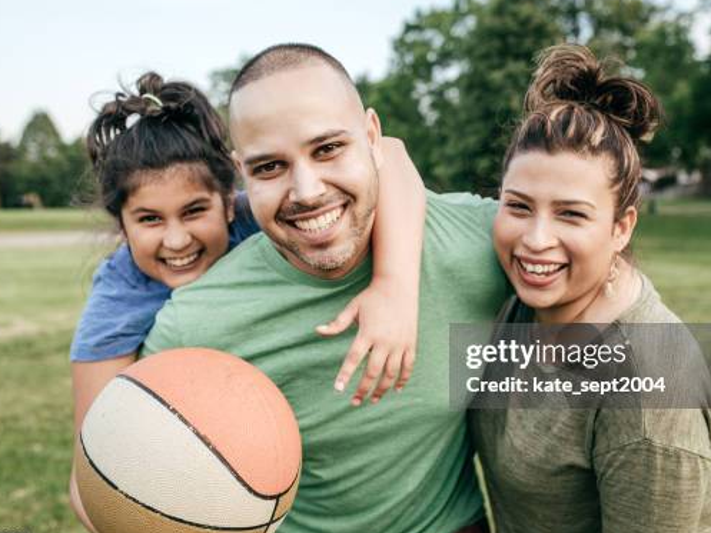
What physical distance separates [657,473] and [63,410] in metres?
6.74

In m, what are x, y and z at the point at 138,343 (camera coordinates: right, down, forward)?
(-0.87, 0.31, 2.99)

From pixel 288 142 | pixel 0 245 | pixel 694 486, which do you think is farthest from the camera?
pixel 0 245

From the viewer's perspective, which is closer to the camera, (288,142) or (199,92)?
(288,142)

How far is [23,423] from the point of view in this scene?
718 centimetres

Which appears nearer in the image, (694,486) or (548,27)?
(694,486)

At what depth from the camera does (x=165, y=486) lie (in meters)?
2.14

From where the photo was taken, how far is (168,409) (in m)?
2.22

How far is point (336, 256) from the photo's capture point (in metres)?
2.61

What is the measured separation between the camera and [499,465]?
2549mm

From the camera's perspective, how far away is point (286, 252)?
2732 mm

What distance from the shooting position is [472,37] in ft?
116

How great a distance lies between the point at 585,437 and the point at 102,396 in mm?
1522

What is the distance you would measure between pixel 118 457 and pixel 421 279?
3.98 ft

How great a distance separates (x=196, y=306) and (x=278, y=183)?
0.56 meters

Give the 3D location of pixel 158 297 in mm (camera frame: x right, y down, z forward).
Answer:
(-886, 141, 3339)

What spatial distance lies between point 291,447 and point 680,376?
1194 millimetres

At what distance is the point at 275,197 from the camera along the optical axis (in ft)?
8.42

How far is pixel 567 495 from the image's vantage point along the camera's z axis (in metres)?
2.42

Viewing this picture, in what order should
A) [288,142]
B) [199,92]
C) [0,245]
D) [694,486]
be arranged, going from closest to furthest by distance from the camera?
[694,486], [288,142], [199,92], [0,245]

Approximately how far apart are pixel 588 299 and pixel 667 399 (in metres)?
0.50

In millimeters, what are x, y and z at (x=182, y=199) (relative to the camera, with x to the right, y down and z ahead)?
(-801, -311, 3442)

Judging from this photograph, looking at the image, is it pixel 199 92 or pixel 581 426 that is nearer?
pixel 581 426
